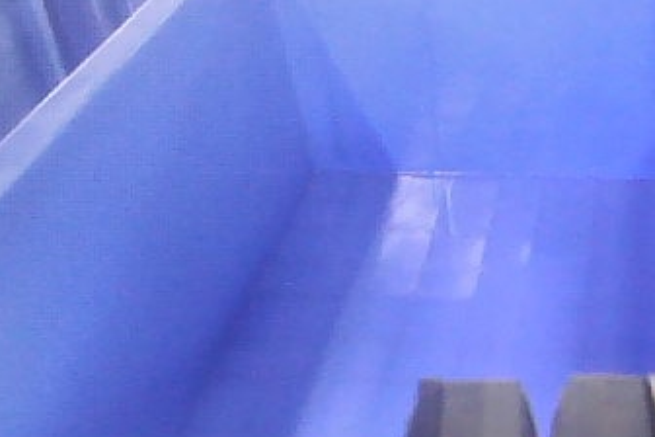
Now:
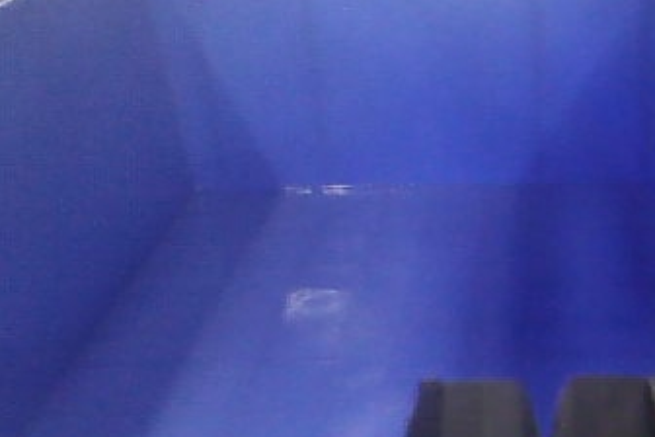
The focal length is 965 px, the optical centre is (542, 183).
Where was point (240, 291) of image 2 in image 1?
[363, 295]
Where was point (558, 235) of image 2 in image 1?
out of view
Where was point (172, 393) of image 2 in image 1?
[306, 411]
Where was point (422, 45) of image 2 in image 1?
[539, 43]
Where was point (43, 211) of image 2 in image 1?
[184, 238]
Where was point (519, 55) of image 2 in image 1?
[639, 55]
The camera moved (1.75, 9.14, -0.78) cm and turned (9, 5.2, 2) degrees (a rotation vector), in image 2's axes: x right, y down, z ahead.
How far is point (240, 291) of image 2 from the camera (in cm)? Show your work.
In image 1: (363, 295)
Lens distortion: small
Without the rotation = (363, 295) rotated by (-9, -5.2, -2) degrees = (270, 465)
Parallax in y = 465 - 291 = 174 px
Pixels from centre = 465 - 183 = 282 px
Depth = (focal length * move down - pixels from centre * move ahead) / parallax = (965 * 9.14 - 282 * (-0.78)) / 174 = (8820.1 - (-219.96)) / 174 = 9040.06 / 174 = 52.0 cm
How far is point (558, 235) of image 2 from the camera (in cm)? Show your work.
In image 1: out of view, so can't triangulate
Depth ≈ 56.1 cm
